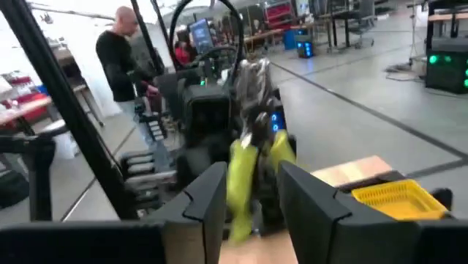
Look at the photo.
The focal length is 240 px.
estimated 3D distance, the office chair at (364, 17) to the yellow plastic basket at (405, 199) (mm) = 5945
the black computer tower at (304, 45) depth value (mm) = 6035
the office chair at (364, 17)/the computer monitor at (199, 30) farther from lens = office chair
